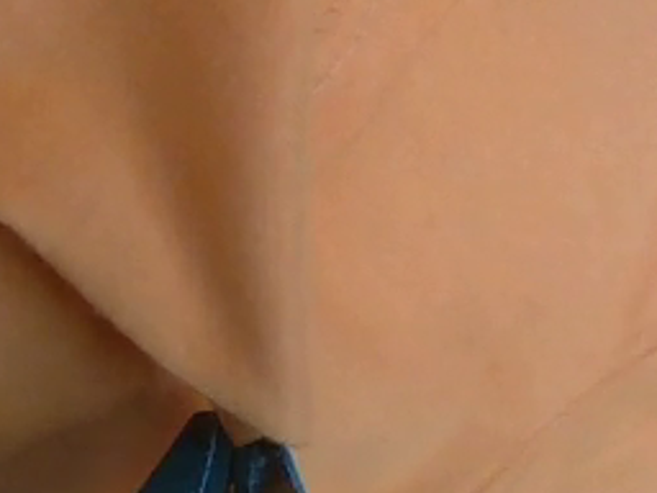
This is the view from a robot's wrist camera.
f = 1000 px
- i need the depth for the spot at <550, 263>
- 20.4 centimetres
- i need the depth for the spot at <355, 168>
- 16.6 centimetres
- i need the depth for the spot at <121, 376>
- 14.8 centimetres
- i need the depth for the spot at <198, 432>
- 13.2 centimetres
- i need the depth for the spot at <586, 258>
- 21.1 centimetres
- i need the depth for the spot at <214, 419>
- 13.9 centimetres
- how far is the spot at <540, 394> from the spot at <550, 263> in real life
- 3.0 centimetres
